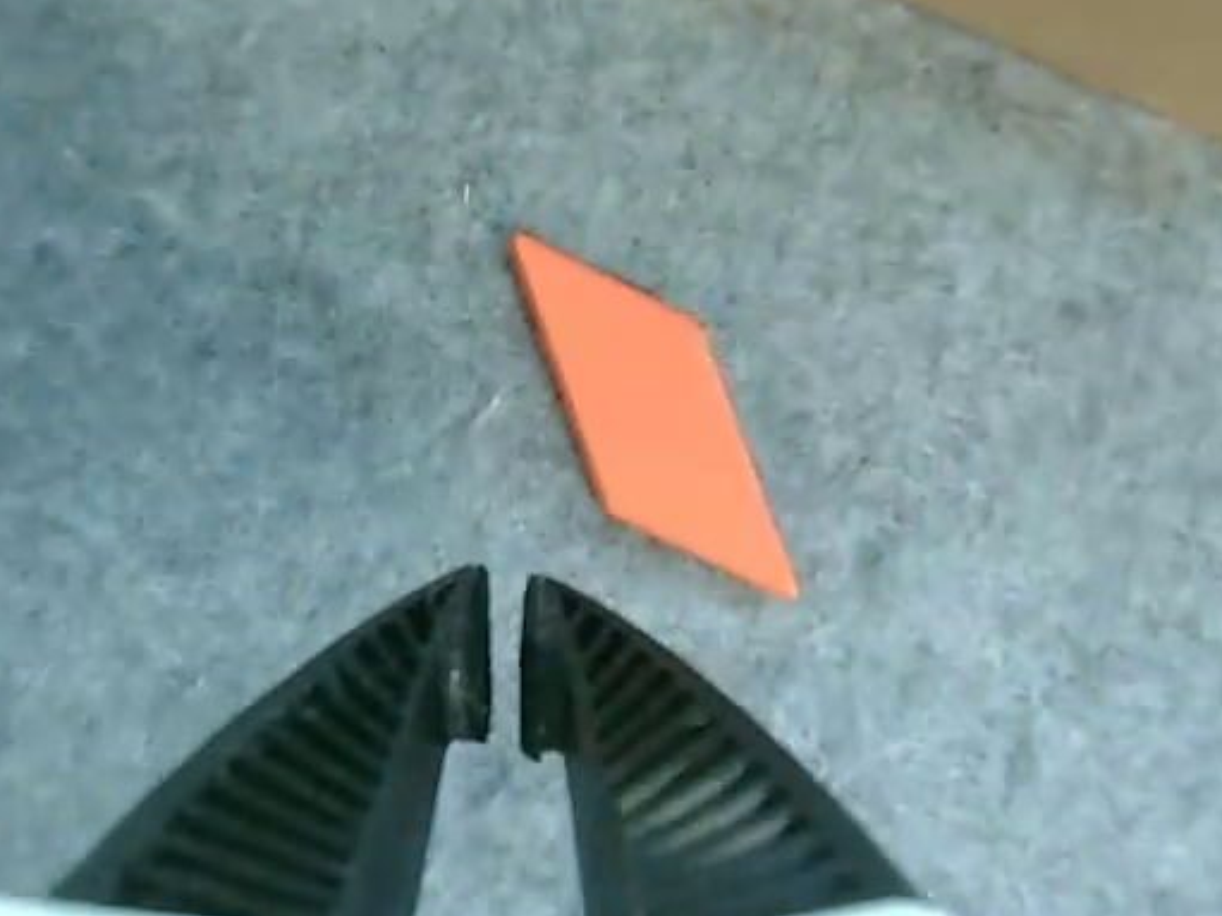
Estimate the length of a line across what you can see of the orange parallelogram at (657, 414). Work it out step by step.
Real size ≈ 2.7 cm
Edge pixels: (577, 444), (725, 389)
Size in pixels = √((725 − 577)² + (444 − 389)²) = 158 px
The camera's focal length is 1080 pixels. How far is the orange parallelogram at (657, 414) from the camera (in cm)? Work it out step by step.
Depth = focal length × real size / size in pixels = 1080 × 2.7 / 158 = 18.5 cm
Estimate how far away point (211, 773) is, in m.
0.089
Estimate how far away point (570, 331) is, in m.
0.179
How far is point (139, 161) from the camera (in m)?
0.179
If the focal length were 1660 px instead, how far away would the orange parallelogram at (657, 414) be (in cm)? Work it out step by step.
Depth = focal length × real size / size in pixels = 1660 × 2.7 / 158 = 28.4 cm
